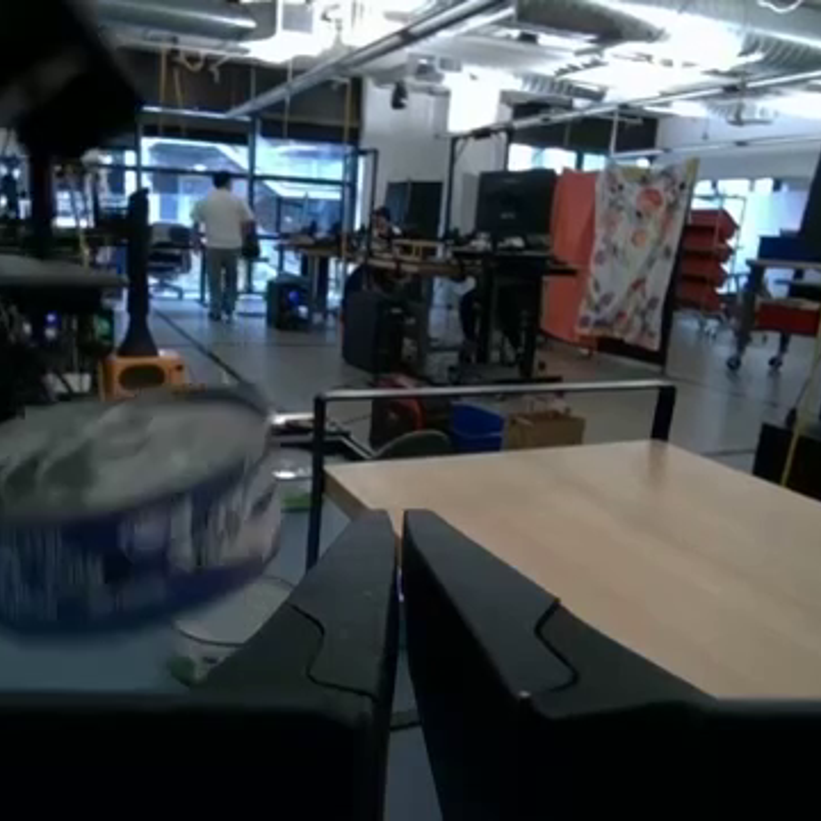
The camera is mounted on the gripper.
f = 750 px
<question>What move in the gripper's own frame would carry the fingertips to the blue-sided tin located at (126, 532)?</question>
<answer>56 millimetres to the left; 30 millimetres down; 55 millimetres forward</answer>
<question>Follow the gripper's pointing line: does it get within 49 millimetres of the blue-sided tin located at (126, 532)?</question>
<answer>No</answer>
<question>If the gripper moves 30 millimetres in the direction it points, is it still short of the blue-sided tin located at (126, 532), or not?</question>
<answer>Yes</answer>
